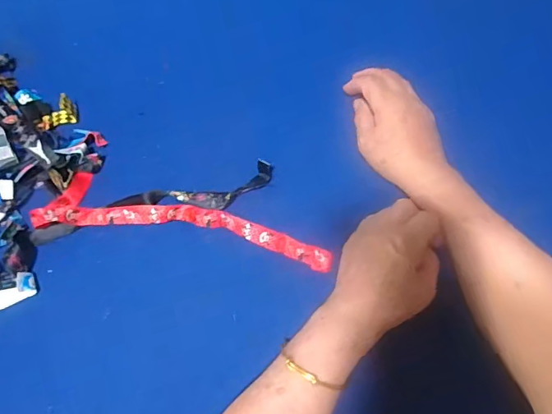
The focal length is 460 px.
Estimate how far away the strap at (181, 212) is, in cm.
47.8
